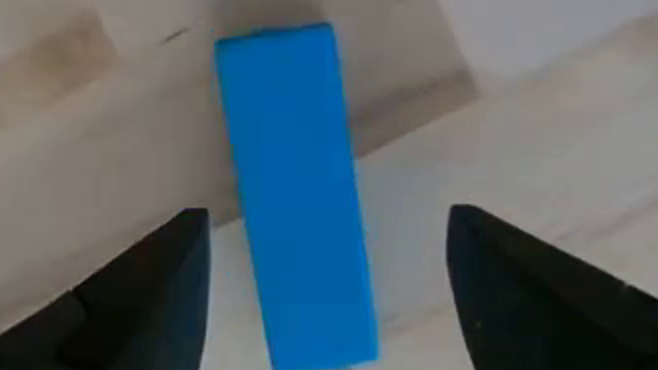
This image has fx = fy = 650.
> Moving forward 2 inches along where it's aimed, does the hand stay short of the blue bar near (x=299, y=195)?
no
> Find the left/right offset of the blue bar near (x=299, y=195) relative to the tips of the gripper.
0.2 inches to the left
